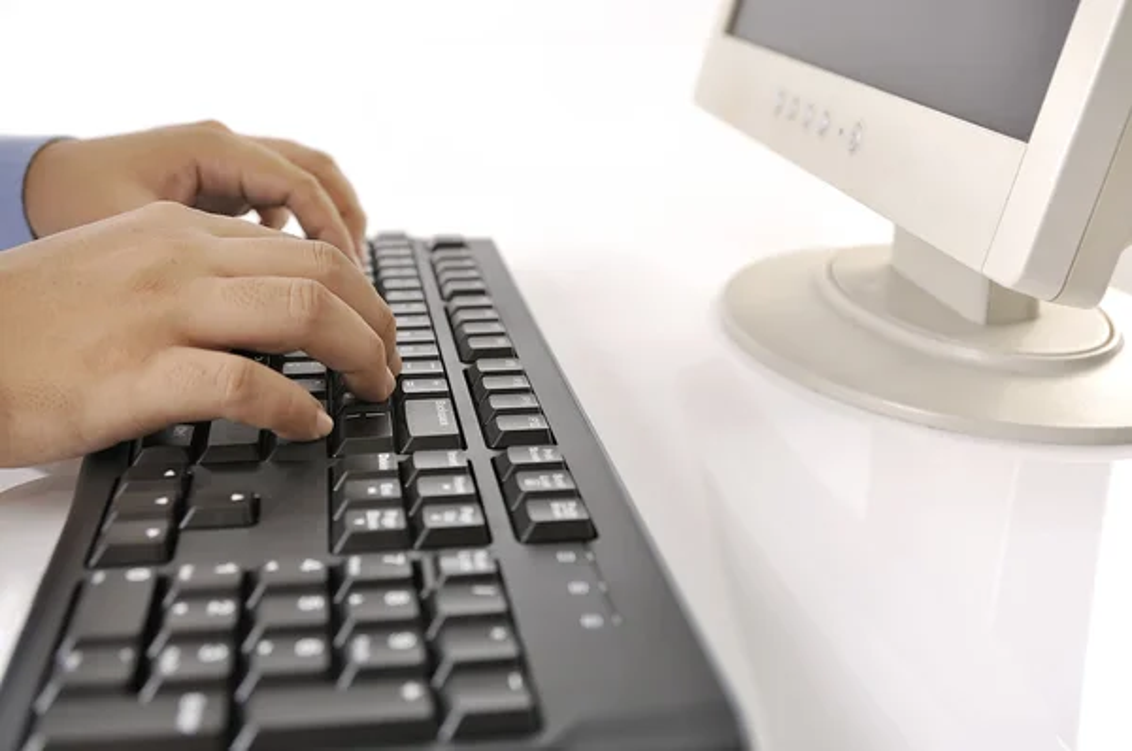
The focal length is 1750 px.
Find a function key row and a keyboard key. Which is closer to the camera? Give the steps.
Function key row: pixel (510, 410), depth ≈ 52.9 cm
Keyboard key: pixel (487, 704), depth ≈ 39.6 cm
Compare the depths: 39.6 < 52.9
Closer to the camera: keyboard key
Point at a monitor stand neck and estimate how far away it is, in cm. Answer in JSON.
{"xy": [959, 283], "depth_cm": 65.3}
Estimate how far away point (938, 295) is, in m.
0.67
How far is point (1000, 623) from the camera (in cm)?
47.5
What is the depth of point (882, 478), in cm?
55.8
